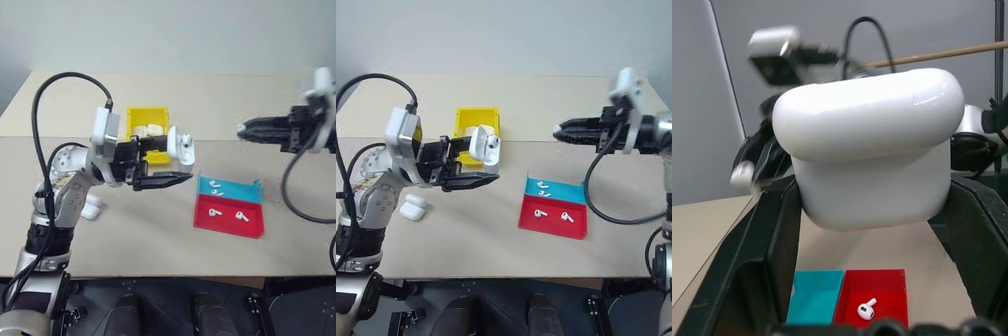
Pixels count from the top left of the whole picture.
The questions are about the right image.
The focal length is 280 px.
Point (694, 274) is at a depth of 44.0 centimetres.
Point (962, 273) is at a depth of 8.0 centimetres.
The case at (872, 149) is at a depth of 7.4 centimetres.
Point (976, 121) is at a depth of 33.4 centimetres.
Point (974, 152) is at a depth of 33.3 centimetres.
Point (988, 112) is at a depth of 34.2 centimetres.
